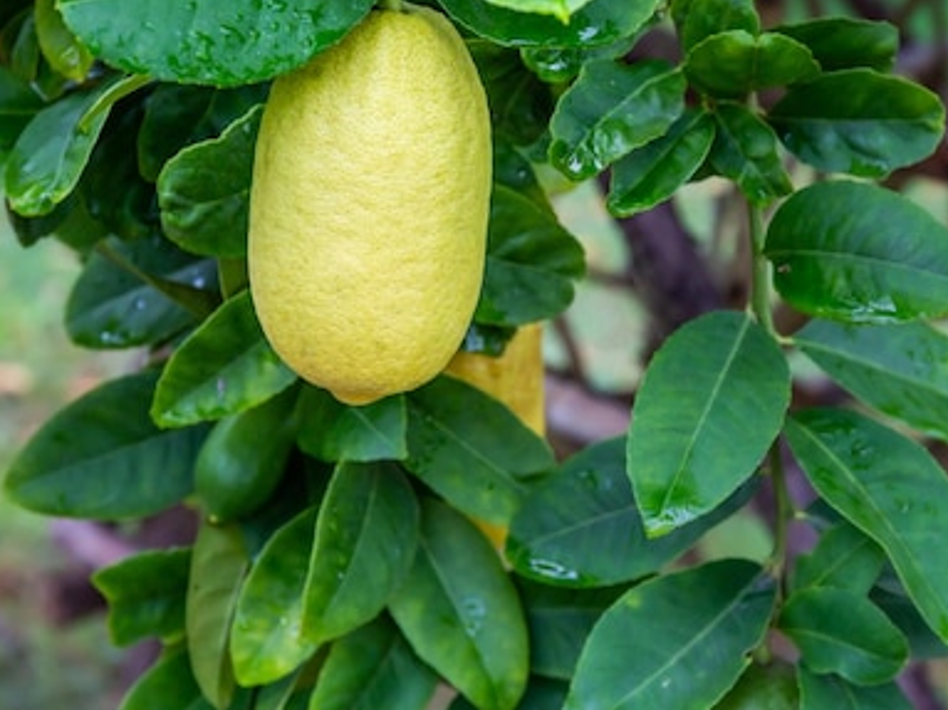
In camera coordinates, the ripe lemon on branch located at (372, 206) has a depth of 75.0 cm.
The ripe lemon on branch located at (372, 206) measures 6.4 cm across.
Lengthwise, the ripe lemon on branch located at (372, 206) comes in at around 10.6 cm.
